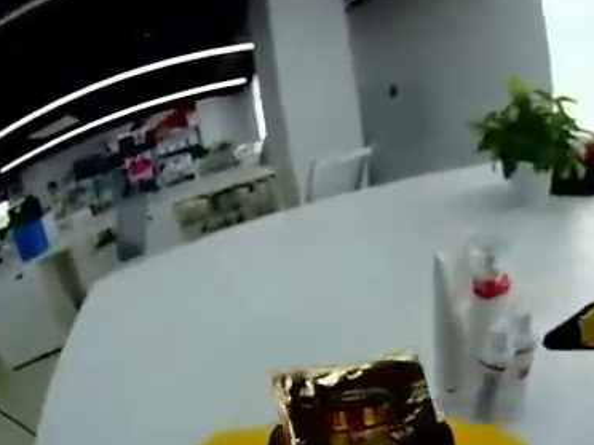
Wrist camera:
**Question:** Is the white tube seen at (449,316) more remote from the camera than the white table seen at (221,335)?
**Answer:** no

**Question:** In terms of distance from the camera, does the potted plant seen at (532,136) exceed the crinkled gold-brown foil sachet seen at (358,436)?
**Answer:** yes

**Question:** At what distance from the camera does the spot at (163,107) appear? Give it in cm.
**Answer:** 480.8 centimeters

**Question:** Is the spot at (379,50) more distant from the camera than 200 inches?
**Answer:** no

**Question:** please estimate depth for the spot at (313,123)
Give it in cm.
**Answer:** 277.1 centimeters

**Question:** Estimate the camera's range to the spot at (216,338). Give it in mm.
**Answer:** 527 millimeters

